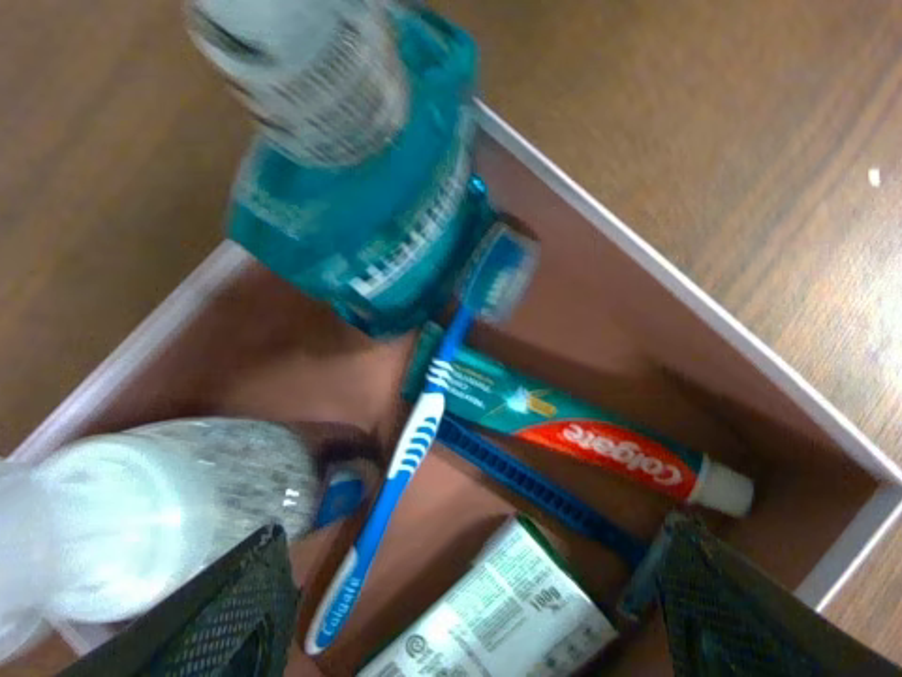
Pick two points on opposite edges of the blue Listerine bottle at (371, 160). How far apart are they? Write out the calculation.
Real size ~ 5.8 cm
Edge pixels: (241, 171), (469, 152)
Size in pixels = sqrt((469 - 241)**2 + (171 - 152)**2) = 229 px
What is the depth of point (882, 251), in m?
0.263
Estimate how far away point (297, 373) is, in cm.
26.8
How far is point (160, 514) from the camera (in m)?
0.135
